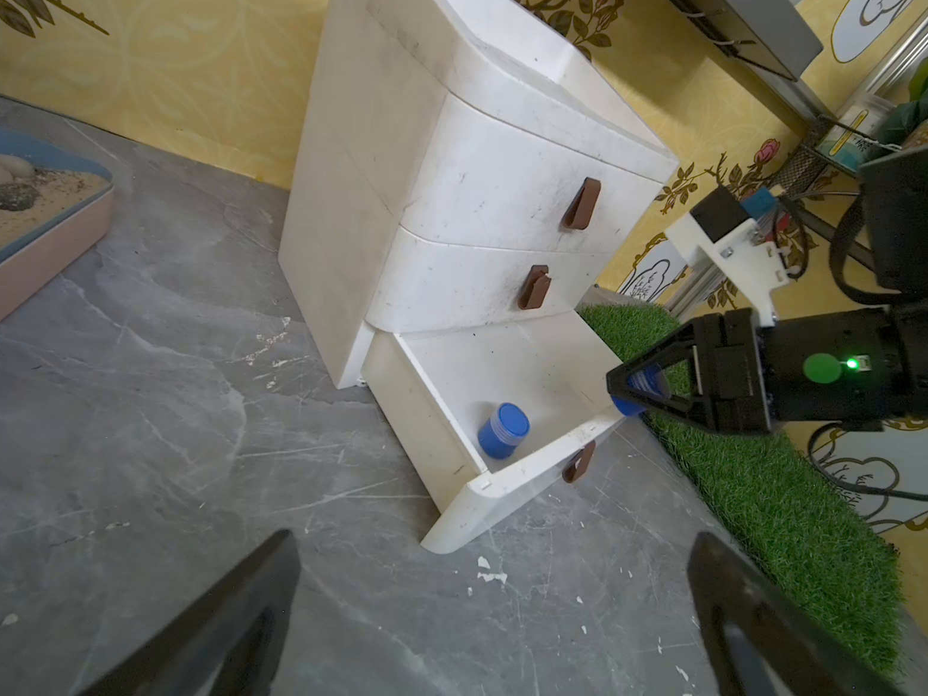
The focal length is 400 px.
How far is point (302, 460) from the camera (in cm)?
27.7
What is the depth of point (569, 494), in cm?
37.1
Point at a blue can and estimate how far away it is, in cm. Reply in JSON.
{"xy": [506, 429], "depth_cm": 33.0}
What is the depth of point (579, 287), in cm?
43.4
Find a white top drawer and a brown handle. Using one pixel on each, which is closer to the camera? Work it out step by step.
White top drawer: at (498, 182), depth ≈ 24.7 cm
Brown handle: at (577, 217), depth ≈ 30.7 cm
Depths: 24.7 < 30.7
Answer: white top drawer
